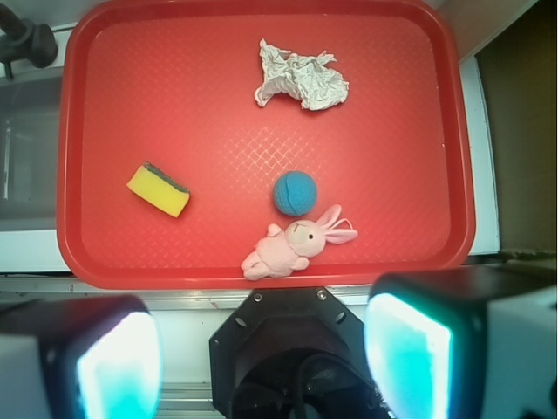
What is the longest measurement of the green sponge, in centimeters? No need to be exact. Format: JSON
Answer: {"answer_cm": 5}
I'm curious how wide the green sponge is. Give it in centimeters. No need to be exact. Format: JSON
Answer: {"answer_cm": 3}
